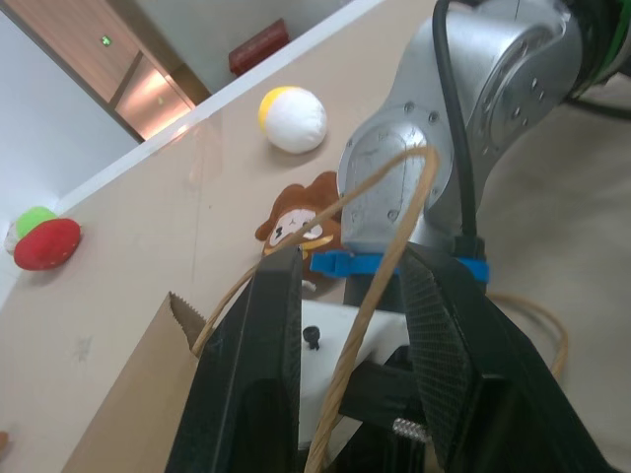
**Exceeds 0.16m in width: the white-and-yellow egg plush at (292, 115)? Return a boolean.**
False

